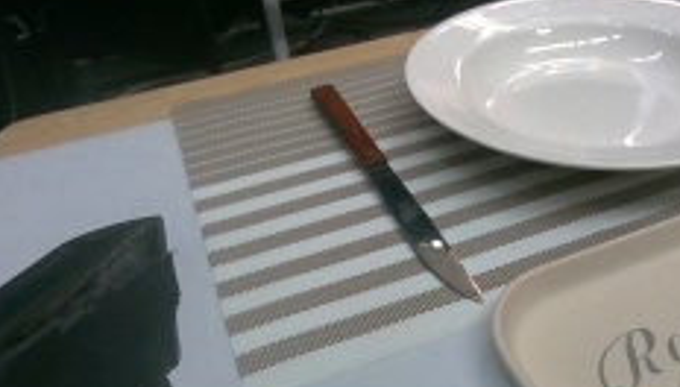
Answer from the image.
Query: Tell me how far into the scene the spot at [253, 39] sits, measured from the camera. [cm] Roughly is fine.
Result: 213
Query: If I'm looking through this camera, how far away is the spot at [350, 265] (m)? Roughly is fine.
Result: 0.28
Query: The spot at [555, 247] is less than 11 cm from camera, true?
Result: nope
